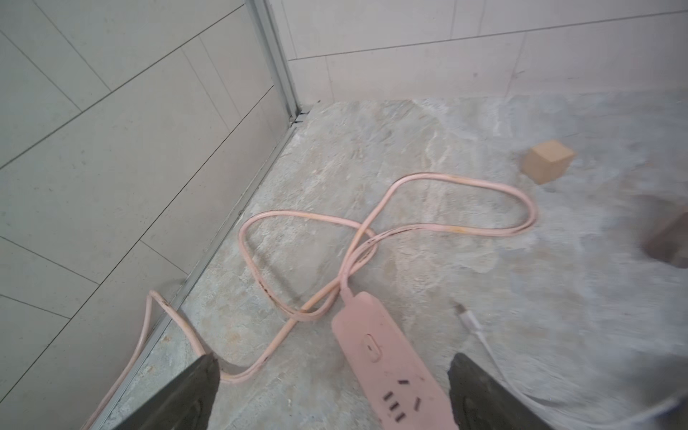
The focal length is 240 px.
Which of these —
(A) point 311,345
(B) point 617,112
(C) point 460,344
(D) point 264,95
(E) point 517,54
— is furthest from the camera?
(D) point 264,95

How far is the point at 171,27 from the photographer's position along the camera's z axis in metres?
0.282

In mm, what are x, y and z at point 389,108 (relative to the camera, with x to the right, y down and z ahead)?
(95, -186, 410)

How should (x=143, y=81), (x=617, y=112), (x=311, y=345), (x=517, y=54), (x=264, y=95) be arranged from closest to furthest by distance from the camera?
(x=311, y=345)
(x=143, y=81)
(x=617, y=112)
(x=517, y=54)
(x=264, y=95)

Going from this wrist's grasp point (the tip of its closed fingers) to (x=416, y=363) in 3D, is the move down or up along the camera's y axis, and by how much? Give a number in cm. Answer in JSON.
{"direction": "down", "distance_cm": 4.5}

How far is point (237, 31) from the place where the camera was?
1.187 ft

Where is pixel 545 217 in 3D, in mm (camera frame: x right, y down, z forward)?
(209, -8, 237)

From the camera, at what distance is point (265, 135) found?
0.447 m

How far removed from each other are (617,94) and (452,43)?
0.715 ft

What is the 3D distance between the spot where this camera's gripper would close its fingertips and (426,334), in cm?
13.7

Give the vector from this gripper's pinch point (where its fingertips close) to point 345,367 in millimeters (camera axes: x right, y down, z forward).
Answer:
(10, 61, 107)

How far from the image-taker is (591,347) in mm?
175

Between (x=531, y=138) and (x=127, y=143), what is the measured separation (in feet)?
1.545

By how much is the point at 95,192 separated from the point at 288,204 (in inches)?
7.79

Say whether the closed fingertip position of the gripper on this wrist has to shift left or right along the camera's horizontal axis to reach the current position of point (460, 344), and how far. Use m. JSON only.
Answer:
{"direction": "right", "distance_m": 0.102}

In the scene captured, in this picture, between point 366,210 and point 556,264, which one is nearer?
point 556,264

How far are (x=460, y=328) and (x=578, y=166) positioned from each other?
8.79 inches

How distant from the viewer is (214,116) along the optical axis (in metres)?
0.349

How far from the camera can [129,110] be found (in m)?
0.257

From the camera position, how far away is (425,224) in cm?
25.2

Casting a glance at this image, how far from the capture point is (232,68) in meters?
0.365

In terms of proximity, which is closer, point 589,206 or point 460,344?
point 460,344

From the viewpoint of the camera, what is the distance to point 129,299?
28.5 cm

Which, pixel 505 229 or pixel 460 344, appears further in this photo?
pixel 505 229

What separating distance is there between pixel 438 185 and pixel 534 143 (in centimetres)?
13.0

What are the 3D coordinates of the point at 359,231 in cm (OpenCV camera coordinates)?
(2.8, 0.6, 26.2)
